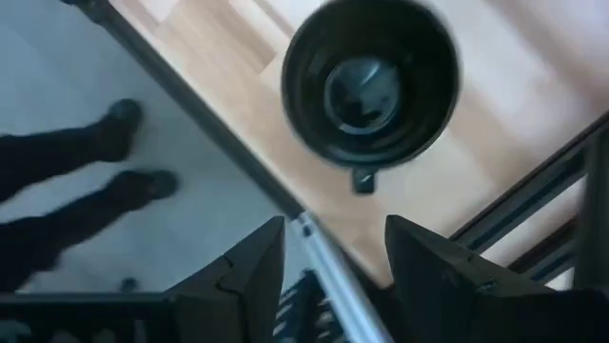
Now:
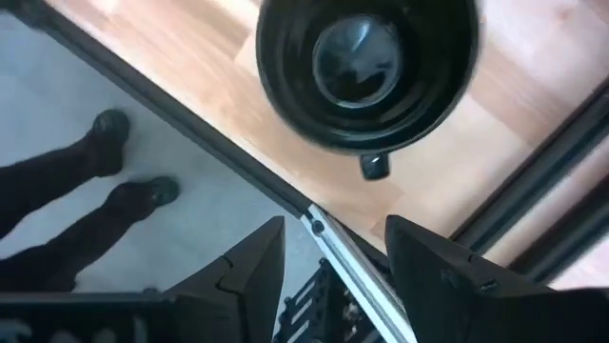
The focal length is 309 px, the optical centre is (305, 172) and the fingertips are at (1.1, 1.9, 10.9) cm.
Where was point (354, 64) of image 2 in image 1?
[361, 96]
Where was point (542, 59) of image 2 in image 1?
[518, 119]
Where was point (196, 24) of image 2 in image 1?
[232, 40]
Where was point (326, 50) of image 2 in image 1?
[338, 81]
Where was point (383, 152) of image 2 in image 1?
[373, 172]
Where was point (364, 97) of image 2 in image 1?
[363, 125]
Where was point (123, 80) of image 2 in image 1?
[158, 76]
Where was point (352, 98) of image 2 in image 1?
[353, 124]
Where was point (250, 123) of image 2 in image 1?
[263, 132]
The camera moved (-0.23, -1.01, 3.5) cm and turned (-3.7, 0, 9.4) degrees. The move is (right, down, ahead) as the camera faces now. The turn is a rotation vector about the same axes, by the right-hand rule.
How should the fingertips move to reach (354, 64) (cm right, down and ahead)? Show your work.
Same point in image 1: (361, 96)
Lens distortion: small
Without the rotation = (361, 96) rotated by (3.7, 0, -9.4) degrees = (347, 66)
Parallax in x = 347 − 354 = -7 px, too small to triangulate
Estimated depth ≈ 22.3 cm
Right of the camera = (x − centre x) × depth / focal length = (354 − 305) × 22.3 / 309 = 3.5 cm
Down from the camera = (y − centre y) × depth / focal length = (64 − 172) × 22.3 / 309 = -7.8 cm
Offset = (right, down, depth) − fingertips = (3.5, -7.8, 22.3) − (1.1, 1.9, 10.9) = (2.4, -9.7, 11.4) cm
Between the fingers? no
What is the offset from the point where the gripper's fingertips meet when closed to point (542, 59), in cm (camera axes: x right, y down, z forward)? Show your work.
Same point in image 1: (518, 119)
Lens distortion: small
Without the rotation = (518, 119) rotated by (3.7, 0, -9.4) degrees = (508, 63)
Parallax in x = 508 − 542 = -34 px
Pixels from centre = 508 − 305 = 203 px
Depth = (focal length × move right − pixels from centre × move ahead) / parallax = (309 × (-0.23) − 203 × 3.5) / (-34) = (-71.07 − 710.5) / (-34) = -781.57 / (-34) = 23.0 cm
Right of the camera ≈ 17.9 cm
Down from the camera ≈ -8.5 cm
Offset = (right, down, depth) − fingertips = (17.9, -8.5, 23.0) − (1.1, 1.9, 10.9) = (16.8, -10.4, 12.1) cm
Between the fingers? no
